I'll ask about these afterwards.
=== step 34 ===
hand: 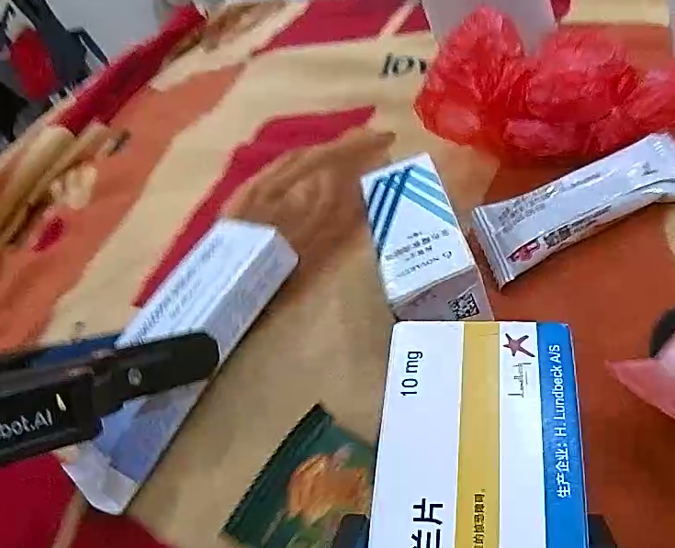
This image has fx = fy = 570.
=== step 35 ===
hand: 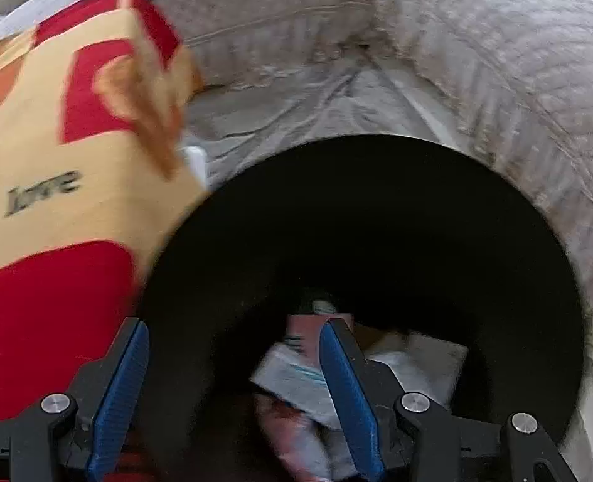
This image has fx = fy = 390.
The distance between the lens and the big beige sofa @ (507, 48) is 20.6 inches.
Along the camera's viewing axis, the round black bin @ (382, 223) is 9.0 inches out.
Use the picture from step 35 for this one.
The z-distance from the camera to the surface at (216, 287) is 8.4 inches.
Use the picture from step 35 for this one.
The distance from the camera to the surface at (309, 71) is 40.6 inches.
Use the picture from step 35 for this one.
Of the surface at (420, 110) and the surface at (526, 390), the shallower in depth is the surface at (526, 390).
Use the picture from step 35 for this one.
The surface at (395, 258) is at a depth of 9.7 inches.
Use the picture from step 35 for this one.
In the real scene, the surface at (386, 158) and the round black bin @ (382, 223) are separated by 1.7 inches, point to point.
